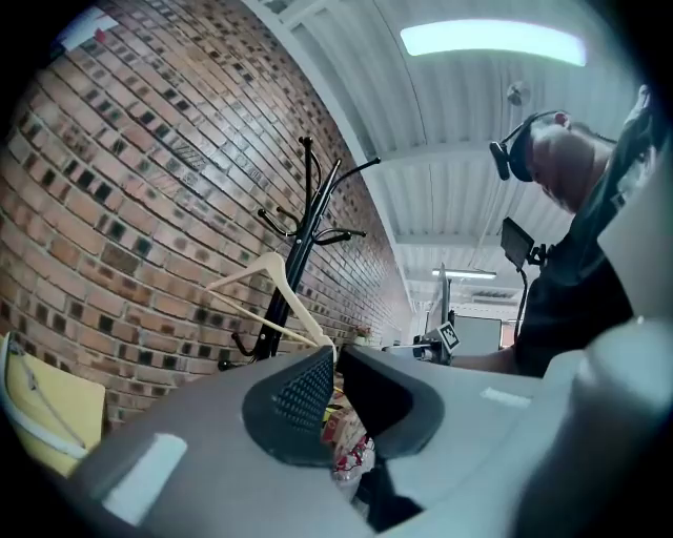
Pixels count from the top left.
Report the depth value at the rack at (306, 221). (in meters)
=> The depth is 0.39 metres.
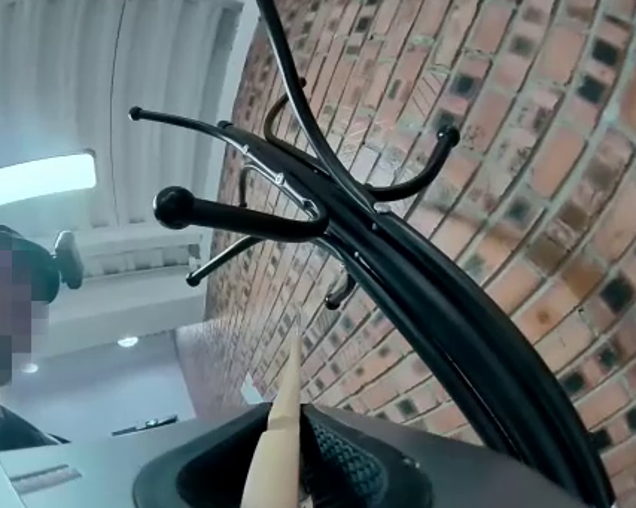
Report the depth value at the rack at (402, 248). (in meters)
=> The depth is 0.13 metres.
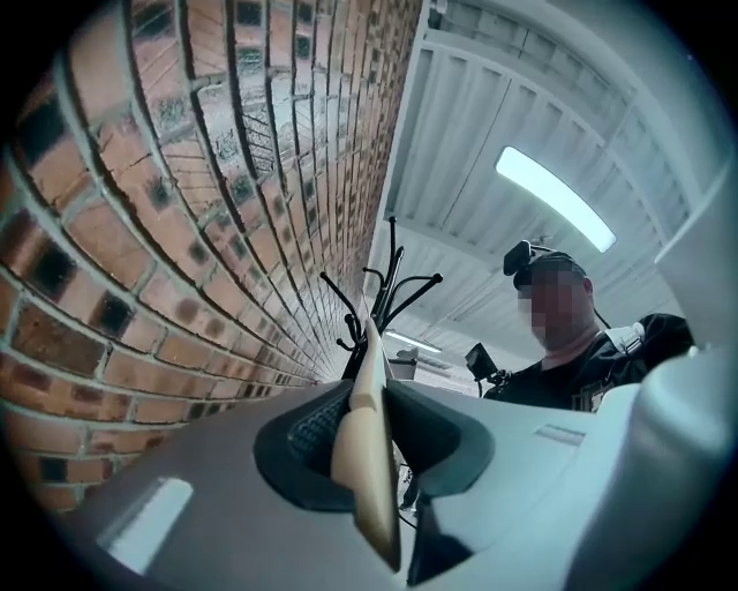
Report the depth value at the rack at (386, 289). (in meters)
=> The depth is 0.50 metres.
